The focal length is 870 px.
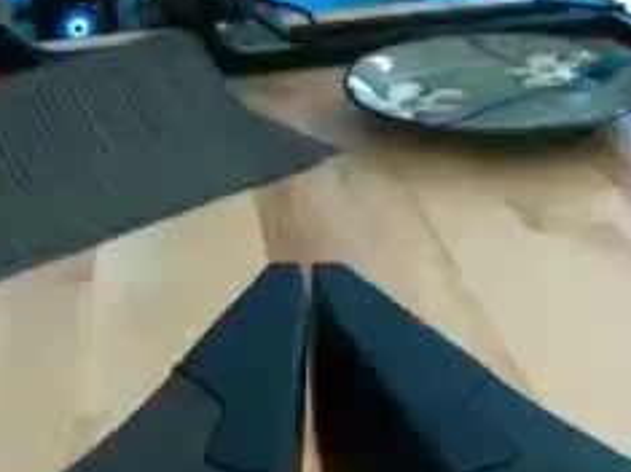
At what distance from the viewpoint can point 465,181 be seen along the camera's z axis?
542 millimetres

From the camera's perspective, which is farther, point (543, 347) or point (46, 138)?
point (46, 138)

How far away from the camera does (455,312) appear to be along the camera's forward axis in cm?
41.7

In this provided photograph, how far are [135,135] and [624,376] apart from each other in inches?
14.12

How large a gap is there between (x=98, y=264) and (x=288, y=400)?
0.421 m

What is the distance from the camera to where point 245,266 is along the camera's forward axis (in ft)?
1.520

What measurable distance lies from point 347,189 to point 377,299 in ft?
1.473

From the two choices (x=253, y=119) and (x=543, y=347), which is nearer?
(x=543, y=347)

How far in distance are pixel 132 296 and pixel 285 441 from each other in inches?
15.37

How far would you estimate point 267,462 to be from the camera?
0.062 metres

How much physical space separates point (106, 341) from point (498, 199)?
242 millimetres

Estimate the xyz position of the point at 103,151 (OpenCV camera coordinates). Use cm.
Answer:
(-14.4, -5.7, 57.8)

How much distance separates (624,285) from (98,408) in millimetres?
251

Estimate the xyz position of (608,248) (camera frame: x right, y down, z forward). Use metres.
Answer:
(0.149, 0.005, 0.461)

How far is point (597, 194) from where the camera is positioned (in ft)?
1.698

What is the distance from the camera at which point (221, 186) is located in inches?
21.79

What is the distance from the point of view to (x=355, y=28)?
0.811 m

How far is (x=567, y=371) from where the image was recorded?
37.4 centimetres

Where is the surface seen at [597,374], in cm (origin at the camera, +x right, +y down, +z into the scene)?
(11.4, 5.6, 37.1)

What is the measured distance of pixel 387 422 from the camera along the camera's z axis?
71mm
